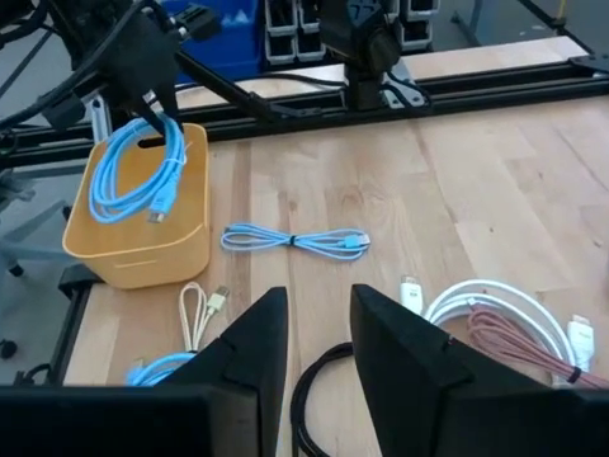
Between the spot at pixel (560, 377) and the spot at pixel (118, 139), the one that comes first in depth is the spot at pixel (560, 377).
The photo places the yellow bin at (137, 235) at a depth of 0.498 metres.
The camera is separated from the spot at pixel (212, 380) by 0.057 metres.
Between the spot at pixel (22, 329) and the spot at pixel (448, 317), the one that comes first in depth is the spot at pixel (448, 317).
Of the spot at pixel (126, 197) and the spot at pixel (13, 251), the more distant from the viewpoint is the spot at pixel (13, 251).
